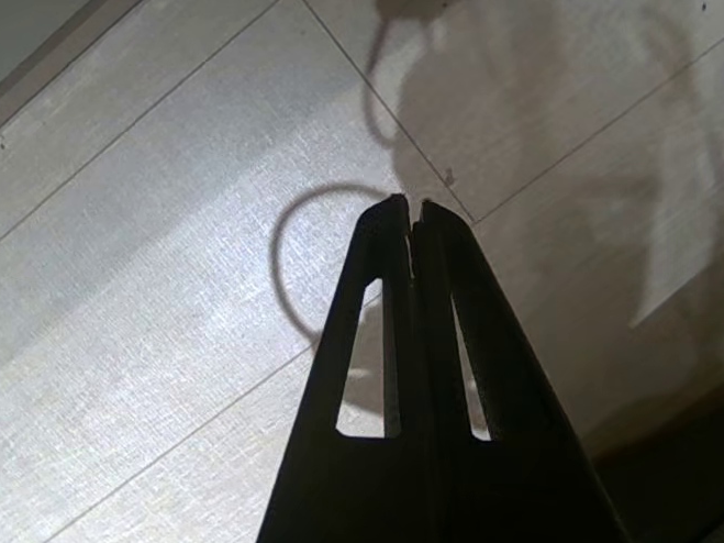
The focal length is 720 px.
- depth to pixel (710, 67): 18.3 inches.
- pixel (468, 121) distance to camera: 18.7 inches.
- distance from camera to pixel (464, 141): 18.8 inches.
